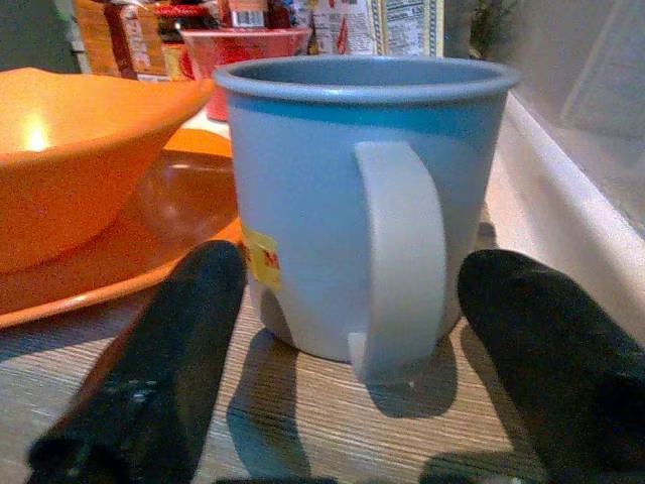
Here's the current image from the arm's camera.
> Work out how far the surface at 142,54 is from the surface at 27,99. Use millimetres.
315
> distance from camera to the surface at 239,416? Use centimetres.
10.3
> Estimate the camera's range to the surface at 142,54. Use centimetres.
49.8
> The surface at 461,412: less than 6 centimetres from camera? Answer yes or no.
no
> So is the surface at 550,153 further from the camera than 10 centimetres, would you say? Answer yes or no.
yes
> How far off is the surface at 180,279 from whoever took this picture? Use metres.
0.079
